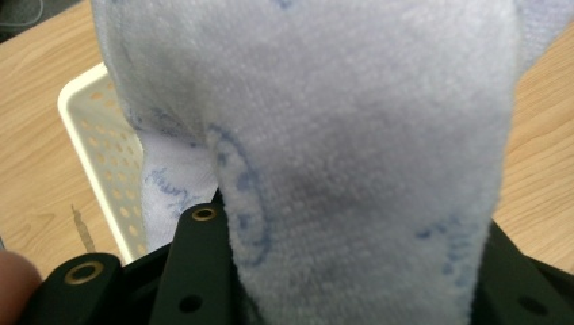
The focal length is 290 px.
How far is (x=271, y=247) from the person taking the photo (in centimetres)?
6.1

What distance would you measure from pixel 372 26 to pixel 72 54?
366 millimetres

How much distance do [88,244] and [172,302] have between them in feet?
0.931

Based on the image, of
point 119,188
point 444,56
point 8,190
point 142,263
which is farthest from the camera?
point 8,190

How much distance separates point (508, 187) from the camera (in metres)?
0.270

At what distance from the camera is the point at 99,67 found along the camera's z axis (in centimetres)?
21.0

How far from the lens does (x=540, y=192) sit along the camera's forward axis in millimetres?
268

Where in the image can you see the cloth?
(325, 148)

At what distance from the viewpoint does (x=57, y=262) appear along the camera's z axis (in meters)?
0.277

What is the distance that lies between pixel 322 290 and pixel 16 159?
1.200ft

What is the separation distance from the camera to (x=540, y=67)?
0.284 m

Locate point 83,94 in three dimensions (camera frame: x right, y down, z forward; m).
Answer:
(-0.150, -0.050, 0.214)

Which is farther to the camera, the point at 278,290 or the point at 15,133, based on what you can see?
the point at 15,133

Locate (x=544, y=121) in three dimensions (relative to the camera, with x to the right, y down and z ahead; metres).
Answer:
(0.244, -0.039, 0.276)

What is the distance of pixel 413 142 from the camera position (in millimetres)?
49

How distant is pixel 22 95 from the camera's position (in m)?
0.302

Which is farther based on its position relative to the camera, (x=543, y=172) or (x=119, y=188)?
(x=543, y=172)

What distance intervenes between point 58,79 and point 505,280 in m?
0.389
